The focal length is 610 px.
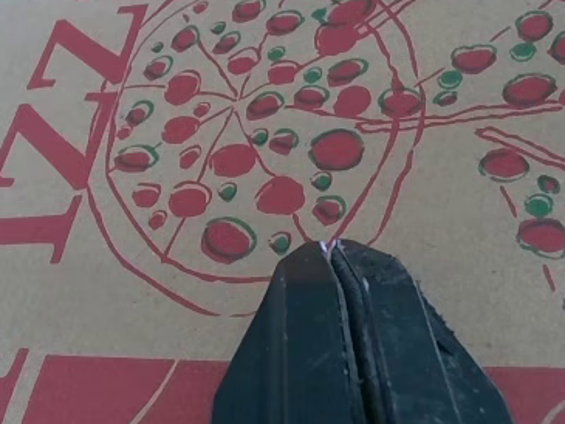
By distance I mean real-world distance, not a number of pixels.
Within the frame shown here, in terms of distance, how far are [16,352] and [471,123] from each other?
0.323 ft

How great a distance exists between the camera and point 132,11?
170 millimetres

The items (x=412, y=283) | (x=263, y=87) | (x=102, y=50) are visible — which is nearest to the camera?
(x=412, y=283)

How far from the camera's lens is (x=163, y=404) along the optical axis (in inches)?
4.09

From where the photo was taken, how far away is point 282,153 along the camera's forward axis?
0.125 m

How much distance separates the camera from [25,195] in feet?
0.473

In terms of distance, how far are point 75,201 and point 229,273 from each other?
0.151ft

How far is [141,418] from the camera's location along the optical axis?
0.341ft

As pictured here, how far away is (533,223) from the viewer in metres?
0.099

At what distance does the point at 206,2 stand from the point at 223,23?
0.012m

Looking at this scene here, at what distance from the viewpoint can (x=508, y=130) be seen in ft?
0.362

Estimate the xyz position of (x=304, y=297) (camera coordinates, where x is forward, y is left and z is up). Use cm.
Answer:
(8.0, -0.3, -1.1)

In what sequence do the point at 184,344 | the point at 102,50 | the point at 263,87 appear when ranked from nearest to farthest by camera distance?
1. the point at 184,344
2. the point at 263,87
3. the point at 102,50

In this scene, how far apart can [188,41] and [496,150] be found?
85mm

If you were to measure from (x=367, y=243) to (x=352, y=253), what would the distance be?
1.5 cm

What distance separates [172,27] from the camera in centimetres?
16.1

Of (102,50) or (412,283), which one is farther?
(102,50)

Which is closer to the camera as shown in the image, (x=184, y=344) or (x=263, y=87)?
(x=184, y=344)

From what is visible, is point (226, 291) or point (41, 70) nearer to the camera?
point (226, 291)

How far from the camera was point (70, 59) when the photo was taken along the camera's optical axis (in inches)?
6.61

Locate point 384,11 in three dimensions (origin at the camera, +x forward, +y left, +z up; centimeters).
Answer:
(13.8, -2.3, 4.5)

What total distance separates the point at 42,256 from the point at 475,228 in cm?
9.0

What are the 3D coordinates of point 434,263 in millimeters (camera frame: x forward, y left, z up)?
(101, -25, -9)
